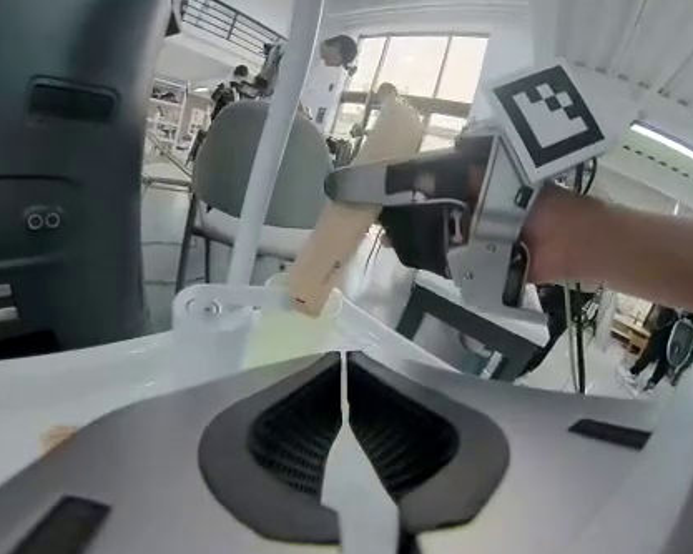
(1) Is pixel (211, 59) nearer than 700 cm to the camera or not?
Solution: Yes
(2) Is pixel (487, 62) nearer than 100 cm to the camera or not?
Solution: No
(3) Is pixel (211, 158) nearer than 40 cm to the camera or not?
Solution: No
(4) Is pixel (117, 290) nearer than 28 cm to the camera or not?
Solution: No
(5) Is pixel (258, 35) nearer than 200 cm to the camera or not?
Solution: No
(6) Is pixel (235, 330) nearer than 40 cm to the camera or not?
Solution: Yes
